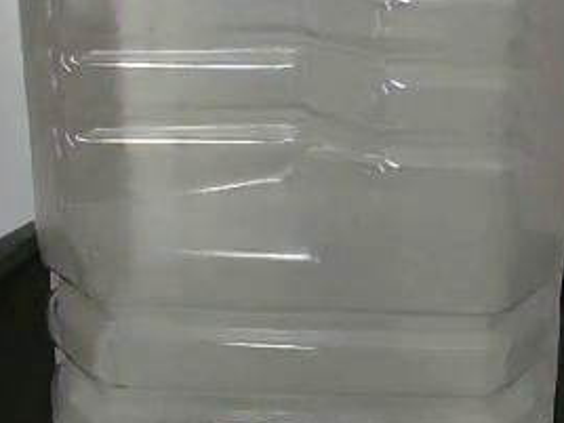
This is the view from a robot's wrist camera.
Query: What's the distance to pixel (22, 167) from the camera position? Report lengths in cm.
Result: 42 cm or so.
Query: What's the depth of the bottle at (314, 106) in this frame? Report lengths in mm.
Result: It's about 122 mm away.
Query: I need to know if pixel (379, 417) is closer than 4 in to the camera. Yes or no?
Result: no
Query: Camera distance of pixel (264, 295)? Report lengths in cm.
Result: Roughly 13 cm.
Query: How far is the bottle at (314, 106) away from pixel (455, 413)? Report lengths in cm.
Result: Just about 6 cm.
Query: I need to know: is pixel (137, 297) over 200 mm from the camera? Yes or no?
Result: no
